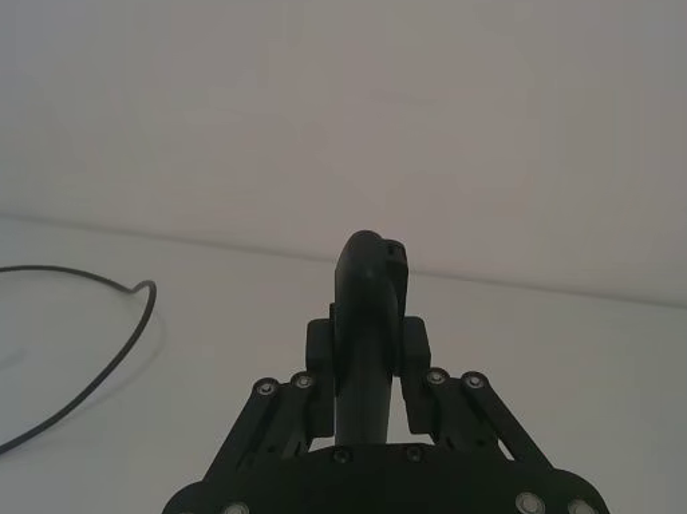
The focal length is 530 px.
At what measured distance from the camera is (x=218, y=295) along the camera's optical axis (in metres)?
0.460

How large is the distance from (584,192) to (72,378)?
444 mm

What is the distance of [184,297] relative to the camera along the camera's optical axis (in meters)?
0.455

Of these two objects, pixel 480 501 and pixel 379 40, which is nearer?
pixel 480 501

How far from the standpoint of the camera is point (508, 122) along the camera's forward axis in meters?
0.459

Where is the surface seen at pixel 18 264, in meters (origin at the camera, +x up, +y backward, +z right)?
(-0.007, -0.508, -0.316)

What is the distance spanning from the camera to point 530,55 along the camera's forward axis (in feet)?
1.402

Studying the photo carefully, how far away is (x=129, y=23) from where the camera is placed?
19.55 inches

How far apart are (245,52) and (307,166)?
0.121 meters

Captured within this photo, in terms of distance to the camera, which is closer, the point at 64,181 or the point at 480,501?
the point at 480,501

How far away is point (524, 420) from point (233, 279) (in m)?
0.272

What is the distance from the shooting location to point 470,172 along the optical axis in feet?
1.603

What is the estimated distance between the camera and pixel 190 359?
0.386 meters

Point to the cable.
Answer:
(150,296)

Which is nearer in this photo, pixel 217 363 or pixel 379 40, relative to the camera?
pixel 217 363

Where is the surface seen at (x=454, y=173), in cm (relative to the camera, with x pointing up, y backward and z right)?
(7.9, -49.3, 10.4)

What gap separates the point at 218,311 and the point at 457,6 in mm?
319

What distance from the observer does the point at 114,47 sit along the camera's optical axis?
0.512 meters
